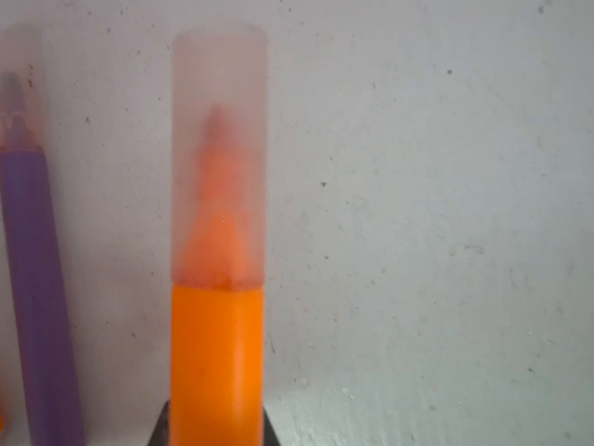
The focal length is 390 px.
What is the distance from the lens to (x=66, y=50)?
12.0 cm

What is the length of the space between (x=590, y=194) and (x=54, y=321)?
0.214 meters

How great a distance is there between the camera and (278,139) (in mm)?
145

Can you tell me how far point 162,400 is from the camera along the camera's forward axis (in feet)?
0.415

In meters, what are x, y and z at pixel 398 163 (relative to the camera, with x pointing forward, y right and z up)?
(0.161, 0.037, 0.022)

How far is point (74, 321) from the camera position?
11.7 cm

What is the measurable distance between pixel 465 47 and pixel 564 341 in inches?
4.57

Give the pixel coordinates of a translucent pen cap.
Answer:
(218, 136)

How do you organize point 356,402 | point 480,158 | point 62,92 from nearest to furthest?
point 62,92
point 356,402
point 480,158

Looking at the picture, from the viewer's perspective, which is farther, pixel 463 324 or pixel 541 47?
pixel 541 47

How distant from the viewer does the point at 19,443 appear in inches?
4.32

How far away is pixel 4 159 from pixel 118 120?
0.039 metres

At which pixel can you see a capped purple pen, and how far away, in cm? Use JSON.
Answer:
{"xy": [37, 297], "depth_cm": 10.6}

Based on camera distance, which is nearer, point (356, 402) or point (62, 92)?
point (62, 92)

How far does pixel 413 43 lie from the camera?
0.549 feet

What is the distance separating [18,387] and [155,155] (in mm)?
85

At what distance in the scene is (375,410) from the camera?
15.3 centimetres

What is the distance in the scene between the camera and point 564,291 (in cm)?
18.3

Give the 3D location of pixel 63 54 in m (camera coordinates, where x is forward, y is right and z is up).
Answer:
(0.120, -0.082, 0.056)
